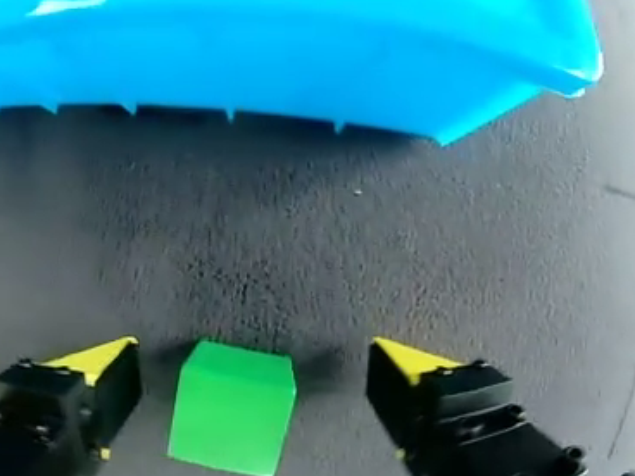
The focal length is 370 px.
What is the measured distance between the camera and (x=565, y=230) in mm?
126

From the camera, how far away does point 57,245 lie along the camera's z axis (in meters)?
0.104

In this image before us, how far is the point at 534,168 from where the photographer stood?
0.408 ft

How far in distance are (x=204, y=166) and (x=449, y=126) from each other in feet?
0.254

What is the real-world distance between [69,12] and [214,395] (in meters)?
0.088

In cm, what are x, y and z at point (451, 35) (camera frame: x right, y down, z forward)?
(2.2, -3.0, 4.7)

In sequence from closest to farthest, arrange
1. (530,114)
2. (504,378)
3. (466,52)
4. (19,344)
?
(466,52), (504,378), (19,344), (530,114)

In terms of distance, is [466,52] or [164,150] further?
[164,150]

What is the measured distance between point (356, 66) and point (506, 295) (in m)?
0.099

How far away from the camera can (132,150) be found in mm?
108

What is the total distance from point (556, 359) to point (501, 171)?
0.083 meters

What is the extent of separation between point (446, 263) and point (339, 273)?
0.122 ft

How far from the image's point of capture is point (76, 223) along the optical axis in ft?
0.346

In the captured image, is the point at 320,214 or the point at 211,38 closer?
the point at 211,38

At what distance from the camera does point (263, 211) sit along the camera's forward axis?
113 millimetres

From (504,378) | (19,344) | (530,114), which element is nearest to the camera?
(504,378)

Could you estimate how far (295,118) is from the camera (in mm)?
113

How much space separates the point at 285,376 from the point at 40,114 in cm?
12.7

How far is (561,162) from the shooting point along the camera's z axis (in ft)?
0.414

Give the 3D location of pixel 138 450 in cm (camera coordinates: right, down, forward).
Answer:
(-6.2, 8.1, 10.6)

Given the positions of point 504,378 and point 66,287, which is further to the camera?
point 66,287

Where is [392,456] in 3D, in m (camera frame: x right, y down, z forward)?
(0.030, 0.081, 0.117)

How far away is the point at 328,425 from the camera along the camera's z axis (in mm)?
114
